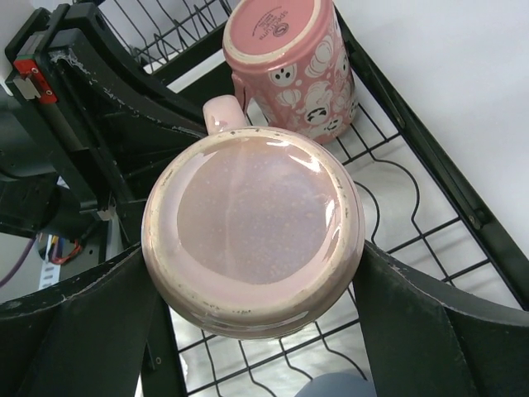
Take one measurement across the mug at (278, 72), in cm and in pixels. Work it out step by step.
Physical span ≈ 9.3 cm
Edges: (234, 84), (347, 56)
Span in pixels = sqrt((347 - 234)^2 + (84 - 56)^2) = 116 px
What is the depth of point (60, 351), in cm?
7.1
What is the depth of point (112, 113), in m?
0.166
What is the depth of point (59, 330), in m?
0.070
